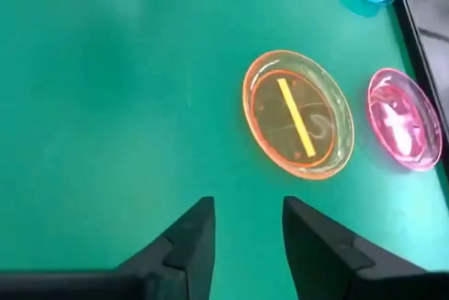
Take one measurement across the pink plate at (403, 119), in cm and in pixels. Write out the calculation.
Actual size ~ 15.6 cm
Opposite edges: (379, 70), (428, 169)
Apparent size = sqrt((428 - 379)**2 + (169 - 70)**2) = 110 px
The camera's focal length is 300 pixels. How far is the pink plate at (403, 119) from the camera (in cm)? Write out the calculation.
Distance from the camera = focal length * actual size / apparent size = 300 * 15.6 / 110 = 42.5 cm
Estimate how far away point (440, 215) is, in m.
0.412
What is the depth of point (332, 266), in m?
0.067
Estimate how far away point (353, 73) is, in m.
0.417
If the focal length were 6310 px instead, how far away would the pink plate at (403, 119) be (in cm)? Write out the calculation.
Distance from the camera = focal length * actual size / apparent size = 6310 * 15.6 / 110 = 894.9 cm
